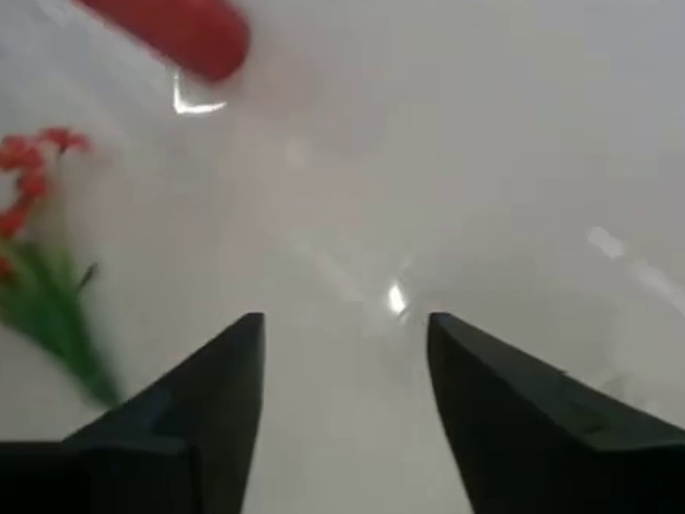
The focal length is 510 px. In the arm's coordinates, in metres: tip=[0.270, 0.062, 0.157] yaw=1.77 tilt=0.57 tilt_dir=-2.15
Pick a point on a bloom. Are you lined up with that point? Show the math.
Bloom: at (13, 156)
Where the gripper would land: (465, 299)
Offset right in the image: about -0.340 m
Offset up in the image: about 0.103 m
Image right, in the arm's axes = (cos(yaw), sin(yaw)) = (cos(1.77), sin(1.77)) = (-0.198, 0.980)
Image up, in the arm's axes = (-sin(yaw), cos(yaw)) = (-0.980, -0.198)
Move = offset right * image right + offset up * image up = -0.340 * (-0.198, 0.980) + 0.103 * (-0.980, -0.198) = (-0.034, -0.354) m
Target = tip + move = (0.270, 0.062) + (-0.034, -0.354) = (0.236, -0.292) m
Distance to move = sqrt((-0.034)^2 + (-0.354)^2) = 0.356 m
Lined up (within 0.02 m)? 0.356 >= 0.02, so no
